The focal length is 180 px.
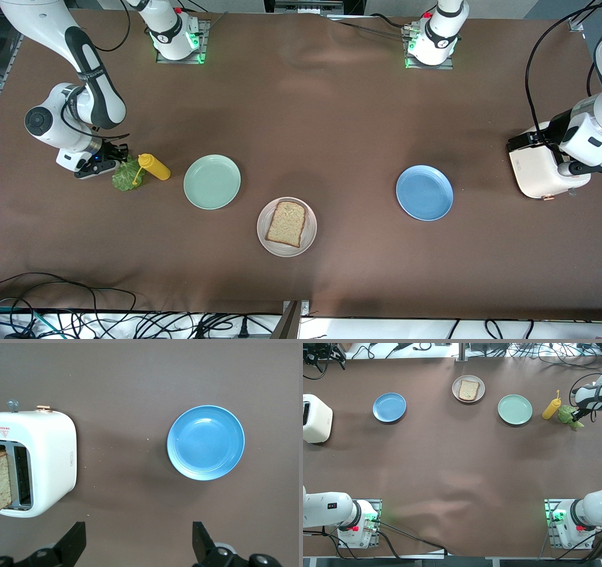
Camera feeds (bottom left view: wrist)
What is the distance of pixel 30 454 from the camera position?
1.141 feet

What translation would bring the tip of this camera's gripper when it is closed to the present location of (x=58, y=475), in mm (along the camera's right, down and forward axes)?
(-203, -20, 250)

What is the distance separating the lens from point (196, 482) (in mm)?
521

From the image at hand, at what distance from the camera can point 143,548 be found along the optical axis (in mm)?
586

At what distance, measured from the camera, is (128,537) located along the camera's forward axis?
578 millimetres

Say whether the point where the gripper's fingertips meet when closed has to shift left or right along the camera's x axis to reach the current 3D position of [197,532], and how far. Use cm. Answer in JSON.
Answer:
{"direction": "right", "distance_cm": 4.5}

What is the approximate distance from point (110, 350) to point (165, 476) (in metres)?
0.358

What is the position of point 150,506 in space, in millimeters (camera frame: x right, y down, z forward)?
(-1, 149, 546)

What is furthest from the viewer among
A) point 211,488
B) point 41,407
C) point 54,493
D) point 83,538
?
point 211,488

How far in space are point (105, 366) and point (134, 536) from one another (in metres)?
0.501

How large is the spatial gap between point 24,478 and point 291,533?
74.6 centimetres

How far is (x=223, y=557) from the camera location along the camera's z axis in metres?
0.098

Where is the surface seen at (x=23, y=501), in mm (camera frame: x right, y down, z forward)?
(-282, 99, 395)

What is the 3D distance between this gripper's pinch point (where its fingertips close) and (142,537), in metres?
0.456

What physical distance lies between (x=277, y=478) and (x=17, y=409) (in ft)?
2.166

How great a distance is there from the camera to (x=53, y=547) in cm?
11.3

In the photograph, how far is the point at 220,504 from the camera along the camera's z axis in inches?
21.10

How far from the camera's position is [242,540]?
56.3cm

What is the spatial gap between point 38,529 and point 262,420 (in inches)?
29.41

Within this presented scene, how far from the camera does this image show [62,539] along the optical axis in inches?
4.70

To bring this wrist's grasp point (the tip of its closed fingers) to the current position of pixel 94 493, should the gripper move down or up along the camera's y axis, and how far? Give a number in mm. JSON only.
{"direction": "down", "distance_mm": 48}

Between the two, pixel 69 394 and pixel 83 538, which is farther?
pixel 69 394

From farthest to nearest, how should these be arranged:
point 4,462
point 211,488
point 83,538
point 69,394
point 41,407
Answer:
point 211,488 > point 69,394 > point 41,407 > point 4,462 > point 83,538

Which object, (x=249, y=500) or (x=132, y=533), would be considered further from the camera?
(x=132, y=533)

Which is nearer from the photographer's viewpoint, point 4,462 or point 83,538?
point 83,538

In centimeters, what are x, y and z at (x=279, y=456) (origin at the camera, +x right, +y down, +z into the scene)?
(35.3, 0.1, 49.3)

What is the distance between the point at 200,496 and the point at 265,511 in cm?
20.4
